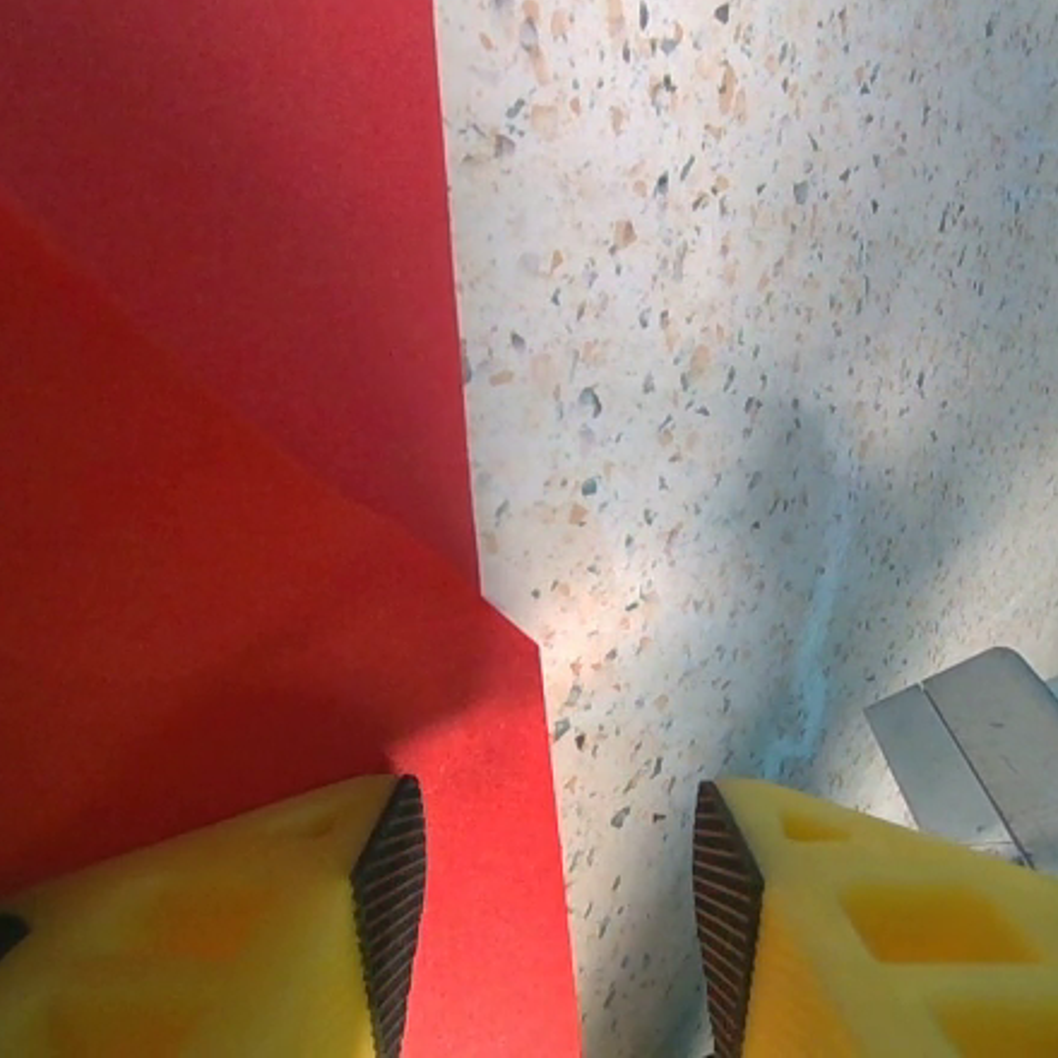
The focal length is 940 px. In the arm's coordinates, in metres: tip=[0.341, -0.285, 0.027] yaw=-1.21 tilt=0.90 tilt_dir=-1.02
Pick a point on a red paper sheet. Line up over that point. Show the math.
Red paper sheet: pixel (87, 626)
Going straight down, the gripper lands at: (466, 774)
Offset right in the image ≈ -0.035 m
Offset up in the image ≈ 0.031 m
Image right, in the arm's axes = (cos(yaw), sin(yaw)) = (cos(-1.21), sin(-1.21)) = (0.353, -0.936)
Image up, in the arm's axes = (-sin(yaw), cos(yaw)) = (0.936, 0.353)
Move = offset right × image right + offset up × image up = -0.035 × (0.353, -0.936) + 0.031 × (0.936, 0.353) = (0.017, 0.044) m
Target = tip + move = (0.341, -0.285) + (0.017, 0.044) = (0.358, -0.241) m
Distance to move = √(0.017² + 0.044²) = 0.047 m
Lined up before the move (within 0.02 m)? 0.047 ≥ 0.02, so no
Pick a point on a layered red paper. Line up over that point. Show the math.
Layered red paper: pixel (123, 535)
Going straight down, the gripper lands at: (466, 774)
Offset right in the image ≈ -0.031 m
Offset up in the image ≈ 0.037 m
Image right, in the arm's axes = (cos(yaw), sin(yaw)) = (cos(-1.21), sin(-1.21)) = (0.353, -0.936)
Image up, in the arm's axes = (-sin(yaw), cos(yaw)) = (0.936, 0.353)
Move = offset right × image right + offset up × image up = -0.031 × (0.353, -0.936) + 0.037 × (0.936, 0.353) = (0.024, 0.042) m
Target = tip + move = (0.341, -0.285) + (0.024, 0.042) = (0.365, -0.243) m
Distance to move = √(0.024² + 0.042²) = 0.048 m
Lined up before the move (within 0.02 m)? 0.048 ≥ 0.02, so no
